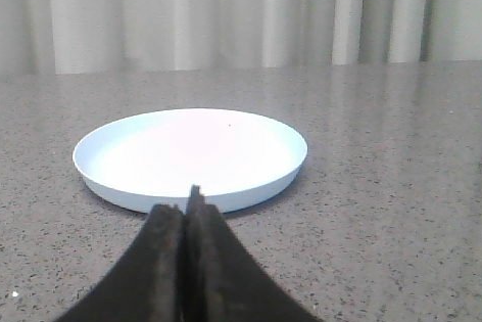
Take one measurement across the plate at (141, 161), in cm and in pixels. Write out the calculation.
Real size ≈ 17.6 cm
Edges: (74, 161), (303, 158)
Size in the image = sqrt((303 - 74)^2 + (161 - 158)^2) = 229 px
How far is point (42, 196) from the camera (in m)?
0.373
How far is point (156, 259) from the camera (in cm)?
9.0
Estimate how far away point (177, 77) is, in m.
0.719
